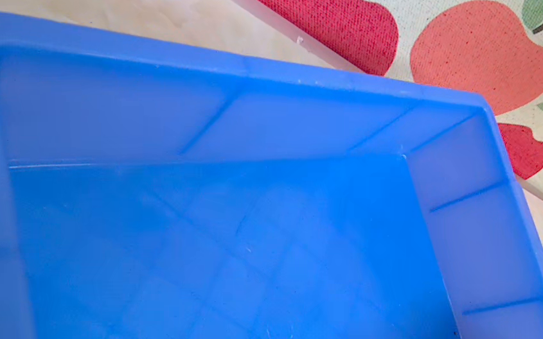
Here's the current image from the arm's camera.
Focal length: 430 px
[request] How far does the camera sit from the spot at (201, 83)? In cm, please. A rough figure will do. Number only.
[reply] 20
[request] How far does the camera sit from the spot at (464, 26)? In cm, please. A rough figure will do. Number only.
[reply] 42
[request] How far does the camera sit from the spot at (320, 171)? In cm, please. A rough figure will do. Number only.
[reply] 34
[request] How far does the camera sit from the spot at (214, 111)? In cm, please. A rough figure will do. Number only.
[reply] 23
